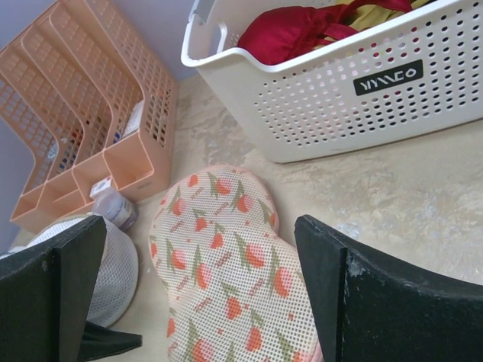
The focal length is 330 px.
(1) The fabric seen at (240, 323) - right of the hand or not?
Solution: yep
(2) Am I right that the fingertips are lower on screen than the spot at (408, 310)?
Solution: nope
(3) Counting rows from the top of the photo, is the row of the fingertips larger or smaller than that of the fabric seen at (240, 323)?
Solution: smaller
